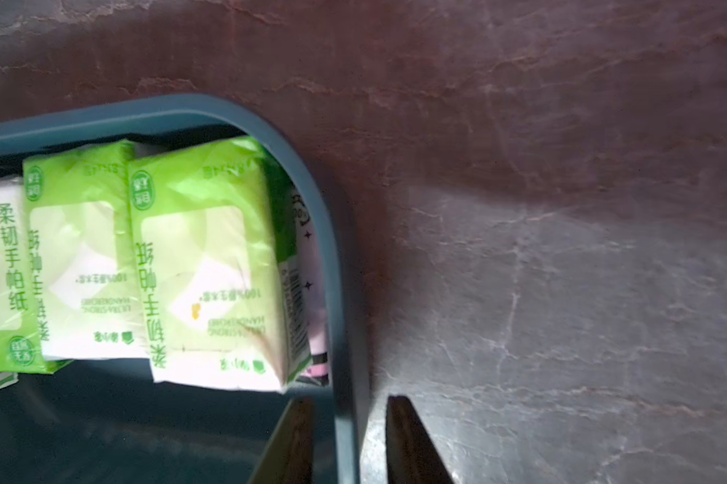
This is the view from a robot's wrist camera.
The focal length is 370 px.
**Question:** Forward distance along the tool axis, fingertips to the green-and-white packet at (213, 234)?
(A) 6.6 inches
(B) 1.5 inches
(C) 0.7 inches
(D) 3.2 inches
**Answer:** B

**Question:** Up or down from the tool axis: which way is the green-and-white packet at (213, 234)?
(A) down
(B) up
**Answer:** B

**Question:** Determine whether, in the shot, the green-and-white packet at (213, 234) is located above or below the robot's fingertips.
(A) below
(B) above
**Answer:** B

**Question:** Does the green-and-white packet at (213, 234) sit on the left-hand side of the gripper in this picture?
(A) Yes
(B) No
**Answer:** A

